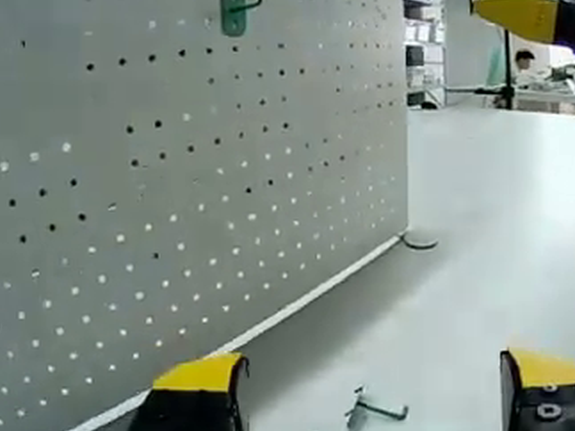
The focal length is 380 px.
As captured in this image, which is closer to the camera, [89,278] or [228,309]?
[89,278]

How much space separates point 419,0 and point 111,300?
471.5 cm

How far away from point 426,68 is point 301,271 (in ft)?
15.285

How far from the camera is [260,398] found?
1.009 feet

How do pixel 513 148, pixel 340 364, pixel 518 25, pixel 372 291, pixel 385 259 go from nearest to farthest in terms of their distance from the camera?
1. pixel 518 25
2. pixel 340 364
3. pixel 372 291
4. pixel 385 259
5. pixel 513 148

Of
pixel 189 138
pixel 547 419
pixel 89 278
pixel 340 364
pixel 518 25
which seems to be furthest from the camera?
pixel 340 364

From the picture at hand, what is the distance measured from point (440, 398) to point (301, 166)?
0.260 m

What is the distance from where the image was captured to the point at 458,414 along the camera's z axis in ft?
0.815

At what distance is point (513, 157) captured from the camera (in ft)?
2.836

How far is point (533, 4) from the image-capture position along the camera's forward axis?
0.142 meters

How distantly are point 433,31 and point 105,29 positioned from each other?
492.6cm

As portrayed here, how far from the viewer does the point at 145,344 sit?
12.09 inches

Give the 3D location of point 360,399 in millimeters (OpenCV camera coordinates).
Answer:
(52, 152, 280)

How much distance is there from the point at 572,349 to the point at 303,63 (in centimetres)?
39.0

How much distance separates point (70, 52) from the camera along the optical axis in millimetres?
217

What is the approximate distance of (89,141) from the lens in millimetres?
246

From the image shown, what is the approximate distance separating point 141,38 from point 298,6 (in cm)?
16.5

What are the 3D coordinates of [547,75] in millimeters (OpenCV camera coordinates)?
(2631, -1433, 3012)

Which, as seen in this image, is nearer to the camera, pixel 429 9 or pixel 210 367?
pixel 210 367

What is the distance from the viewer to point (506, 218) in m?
0.552

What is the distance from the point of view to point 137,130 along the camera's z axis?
0.269 meters

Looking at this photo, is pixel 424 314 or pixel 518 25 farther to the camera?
pixel 424 314

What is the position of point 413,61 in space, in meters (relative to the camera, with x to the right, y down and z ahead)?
(1.502, -1.893, 4.164)
